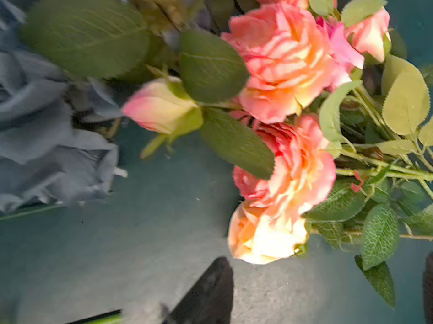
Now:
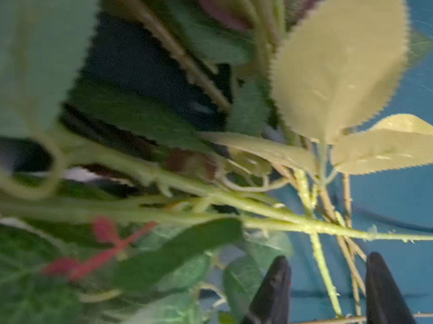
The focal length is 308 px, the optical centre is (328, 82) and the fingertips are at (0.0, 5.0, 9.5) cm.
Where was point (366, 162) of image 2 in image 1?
out of view
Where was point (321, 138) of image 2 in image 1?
[411, 133]
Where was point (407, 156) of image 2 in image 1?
out of view
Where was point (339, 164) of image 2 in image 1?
[425, 141]
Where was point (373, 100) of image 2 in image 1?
[424, 108]
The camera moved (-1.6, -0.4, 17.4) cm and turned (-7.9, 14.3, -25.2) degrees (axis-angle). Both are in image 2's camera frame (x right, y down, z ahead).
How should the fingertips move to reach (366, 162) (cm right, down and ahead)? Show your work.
Match in image 1: out of view, so can't triangulate
Estimated depth ≈ 13.2 cm
Right of the camera ≈ 1.6 cm
Down from the camera ≈ 3.2 cm
Offset = (right, down, depth) - fingertips = (1.6, 3.2, 13.2) - (0.0, 5.0, 9.5) = (1.6, -1.8, 3.7) cm
Between the fingers? no
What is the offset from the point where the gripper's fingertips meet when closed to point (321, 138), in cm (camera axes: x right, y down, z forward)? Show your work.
Match in image 1: (411, 133)
Lens distortion: small, but non-square pixels can throw off triangulation
Estimated depth ≈ 11.3 cm
Right of the camera ≈ -0.2 cm
Down from the camera ≈ 1.9 cm
Offset = (right, down, depth) - fingertips = (-0.2, 1.9, 11.3) - (0.0, 5.0, 9.5) = (-0.2, -3.1, 1.8) cm
Between the fingers? no
